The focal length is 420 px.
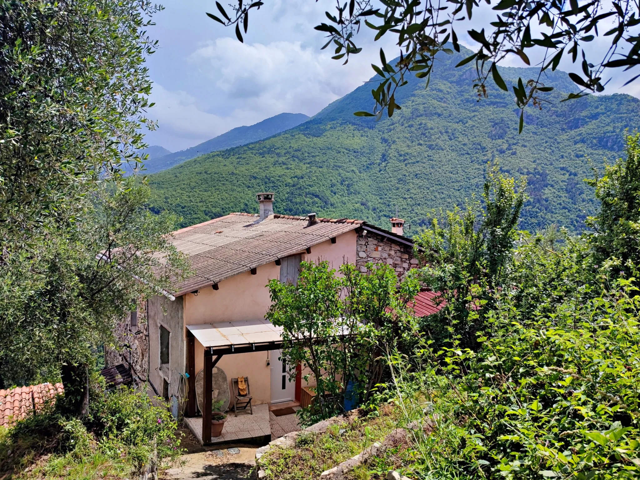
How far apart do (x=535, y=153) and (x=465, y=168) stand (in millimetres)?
5955

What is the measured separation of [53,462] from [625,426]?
6.96 meters

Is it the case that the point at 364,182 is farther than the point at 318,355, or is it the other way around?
the point at 364,182

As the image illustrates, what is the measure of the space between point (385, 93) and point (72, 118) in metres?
2.50

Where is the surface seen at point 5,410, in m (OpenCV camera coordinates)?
(-8.30, 4.49, 11.14)

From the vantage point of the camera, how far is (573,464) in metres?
2.23

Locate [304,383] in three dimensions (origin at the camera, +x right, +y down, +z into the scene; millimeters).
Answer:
(-463, 4217, 12391)

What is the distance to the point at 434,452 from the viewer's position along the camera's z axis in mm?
3453

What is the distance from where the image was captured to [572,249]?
23.0ft

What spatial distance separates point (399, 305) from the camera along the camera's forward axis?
6973 millimetres

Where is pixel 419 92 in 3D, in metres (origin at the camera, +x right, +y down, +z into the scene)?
(13.38, -19.78, 56.53)

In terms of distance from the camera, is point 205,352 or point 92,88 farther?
point 205,352

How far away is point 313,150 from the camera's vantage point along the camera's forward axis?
44.8 m

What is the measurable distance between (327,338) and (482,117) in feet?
155

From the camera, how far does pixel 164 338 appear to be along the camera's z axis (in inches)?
466

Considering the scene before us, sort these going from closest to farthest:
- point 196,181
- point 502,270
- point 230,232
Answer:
point 502,270 → point 230,232 → point 196,181

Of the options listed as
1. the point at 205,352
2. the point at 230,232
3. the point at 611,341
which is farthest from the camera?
the point at 230,232

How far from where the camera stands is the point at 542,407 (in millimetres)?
3014

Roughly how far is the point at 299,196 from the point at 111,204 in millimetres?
27614

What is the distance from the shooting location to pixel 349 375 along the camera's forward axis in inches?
286

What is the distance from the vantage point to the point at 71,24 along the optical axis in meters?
3.55

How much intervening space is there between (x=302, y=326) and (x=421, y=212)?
26524 millimetres
